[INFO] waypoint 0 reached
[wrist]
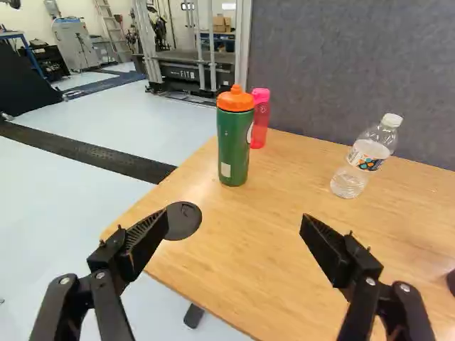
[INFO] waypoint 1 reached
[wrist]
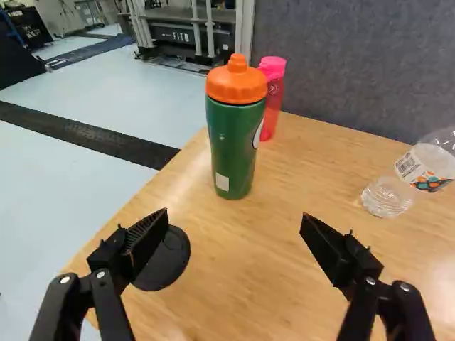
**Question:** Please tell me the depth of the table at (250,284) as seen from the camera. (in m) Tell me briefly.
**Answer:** Around 0.235 metres.

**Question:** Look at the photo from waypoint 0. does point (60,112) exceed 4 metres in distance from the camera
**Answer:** No

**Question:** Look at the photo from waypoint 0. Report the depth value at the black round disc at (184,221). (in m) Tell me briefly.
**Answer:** 0.345 metres from the camera.

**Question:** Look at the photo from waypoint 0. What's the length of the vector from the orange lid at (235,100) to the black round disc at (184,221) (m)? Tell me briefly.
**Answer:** Around 0.252 metres.

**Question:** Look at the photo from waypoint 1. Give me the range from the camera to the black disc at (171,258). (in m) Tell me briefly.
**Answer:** 0.249 metres from the camera.

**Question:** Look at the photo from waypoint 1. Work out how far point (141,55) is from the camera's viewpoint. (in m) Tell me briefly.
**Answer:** Close to 2.662 metres.

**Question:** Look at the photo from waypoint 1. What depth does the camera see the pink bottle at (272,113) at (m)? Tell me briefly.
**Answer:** 0.383 metres.

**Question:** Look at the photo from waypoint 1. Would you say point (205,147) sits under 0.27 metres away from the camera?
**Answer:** No

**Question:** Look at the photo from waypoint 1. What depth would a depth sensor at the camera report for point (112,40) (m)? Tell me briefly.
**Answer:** Estimated at 3.682 metres.

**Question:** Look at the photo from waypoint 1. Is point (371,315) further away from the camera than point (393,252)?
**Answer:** No

